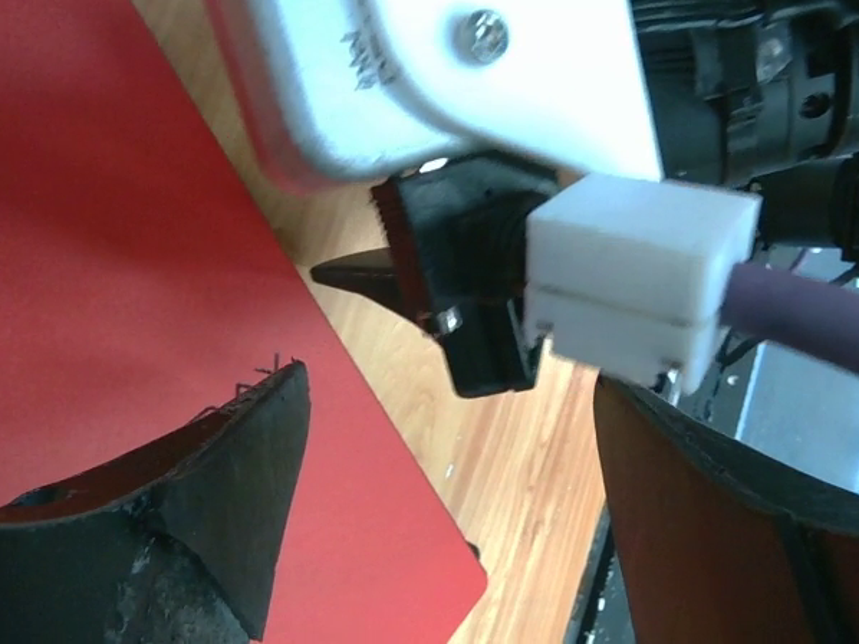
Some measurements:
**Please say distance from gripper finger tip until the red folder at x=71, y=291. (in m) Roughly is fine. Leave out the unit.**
0.11

